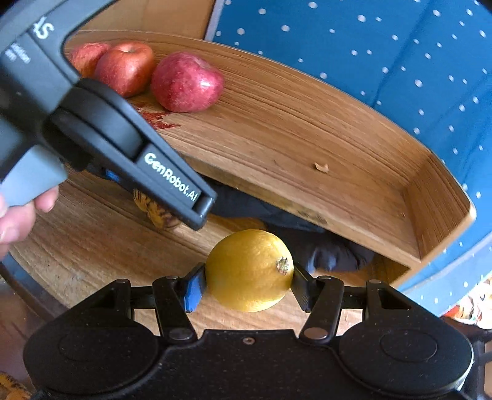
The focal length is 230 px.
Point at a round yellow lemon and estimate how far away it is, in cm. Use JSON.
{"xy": [249, 270], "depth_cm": 11.3}
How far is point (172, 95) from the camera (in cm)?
16.9
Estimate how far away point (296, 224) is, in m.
0.200
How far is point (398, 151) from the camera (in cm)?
20.4
